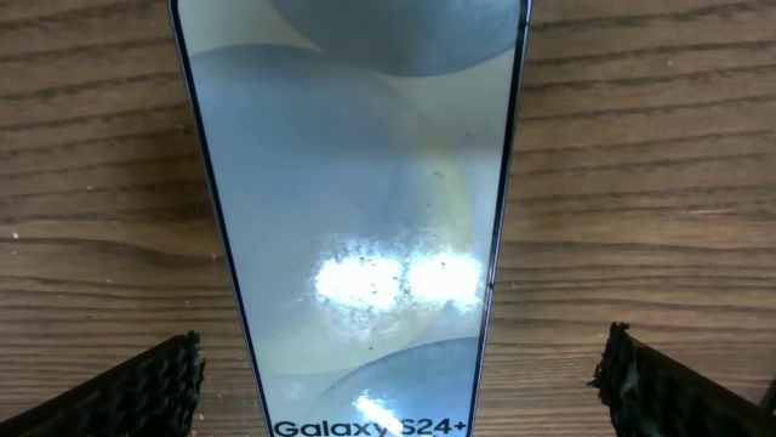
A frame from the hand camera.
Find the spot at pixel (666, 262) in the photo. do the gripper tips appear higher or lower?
lower

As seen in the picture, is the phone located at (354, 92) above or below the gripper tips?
above

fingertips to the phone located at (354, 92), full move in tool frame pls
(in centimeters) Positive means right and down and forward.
(-0.7, -5.9, 2.1)

